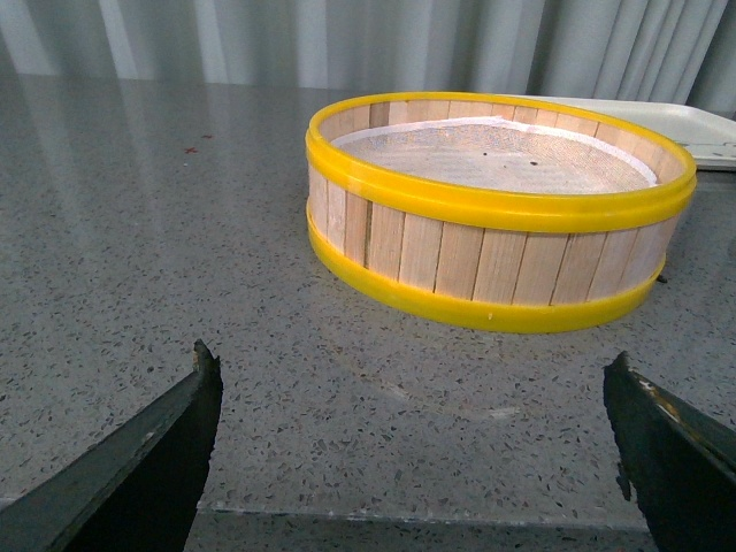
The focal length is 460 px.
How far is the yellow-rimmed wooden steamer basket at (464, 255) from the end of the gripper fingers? Roughly 11 cm.
